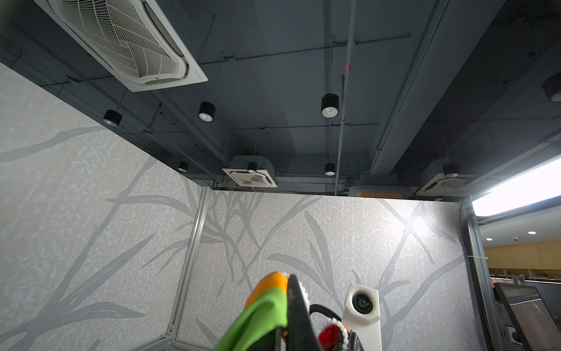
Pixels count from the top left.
Can you tell how far the point at (318,35) is from the camera, in cm? A rough figure will do.
about 227 cm
Please tell me the depth of the point at (494,284) as seen from the camera. Answer in cm. A rough figure will do.
about 53 cm
Estimate the distance between the camera and the point at (263,313). Answer in cm. A rough figure will do.
about 7 cm
Say which is more distant from the camera: the point at (472,206) or the point at (427,91).
the point at (427,91)
Which has the larger depth value, the point at (389,71) or the point at (291,253)?
the point at (389,71)
